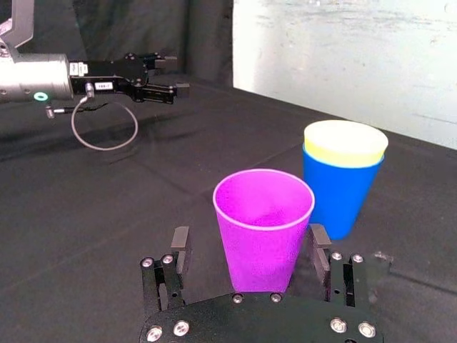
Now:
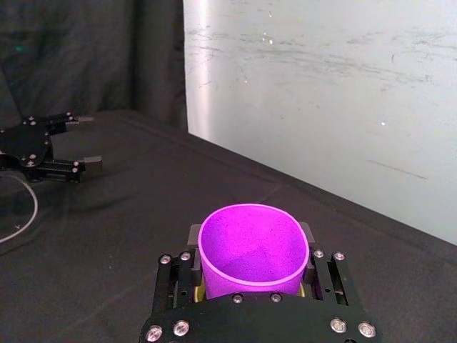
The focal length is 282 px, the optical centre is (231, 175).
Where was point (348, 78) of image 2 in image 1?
[397, 32]
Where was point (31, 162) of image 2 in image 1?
[138, 83]
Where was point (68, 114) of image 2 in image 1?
[156, 54]
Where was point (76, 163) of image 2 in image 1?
[171, 87]
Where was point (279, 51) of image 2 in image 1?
[326, 12]
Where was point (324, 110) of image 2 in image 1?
[370, 67]
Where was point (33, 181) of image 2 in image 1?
[138, 101]
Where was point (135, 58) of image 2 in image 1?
[188, 25]
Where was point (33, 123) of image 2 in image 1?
[132, 58]
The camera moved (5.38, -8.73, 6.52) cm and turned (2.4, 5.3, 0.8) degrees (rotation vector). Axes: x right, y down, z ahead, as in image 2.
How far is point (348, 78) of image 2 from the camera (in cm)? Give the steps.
Same point in image 1: (397, 32)
Lens distortion: small
Corrected for the turn = (397, 32) rotated by (-2.4, -5.3, -0.8) degrees = (359, 51)
Parallax in y = 51 − 78 = -27 px
Pixels from centre = 51 − 175 = -124 px
Depth = (focal length × move down − pixels from centre × move ahead) ÷ parallax = (282 × (-8.73) − (-124) × 6.52) ÷ (-27) = (-2461.86 − (-808.48)) ÷ (-27) = -1653.38 ÷ (-27) = 61.2 cm
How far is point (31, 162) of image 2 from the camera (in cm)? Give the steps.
Same point in image 1: (138, 83)
Lens distortion: small
Corrected for the turn = (138, 83) rotated by (-2.4, -5.3, -0.8) degrees = (108, 94)
Parallax in x = 108 − 31 = 77 px
Pixels from centre = 108 − 231 = -123 px
Depth = (focal length × move right − pixels from centre × move ahead) ÷ parallax = (282 × 5.38 − (-123) × 6.52) ÷ 77 = (1517.16 − (-801.96)) ÷ 77 = 2319.12 ÷ 77 = 30.1 cm
